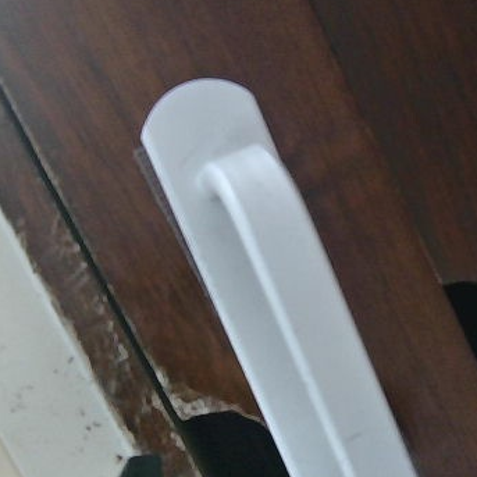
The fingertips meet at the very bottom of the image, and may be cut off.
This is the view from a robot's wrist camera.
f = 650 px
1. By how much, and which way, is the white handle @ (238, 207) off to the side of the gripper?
For the white handle @ (238, 207): 2.3 cm to the left.
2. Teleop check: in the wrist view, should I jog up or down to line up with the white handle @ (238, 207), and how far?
Jog 6.1 cm up.
